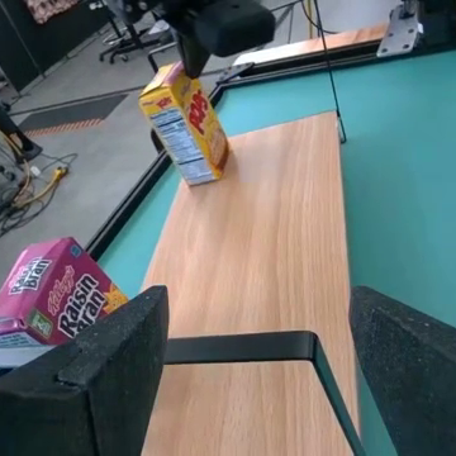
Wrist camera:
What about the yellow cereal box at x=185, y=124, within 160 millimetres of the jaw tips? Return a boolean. False
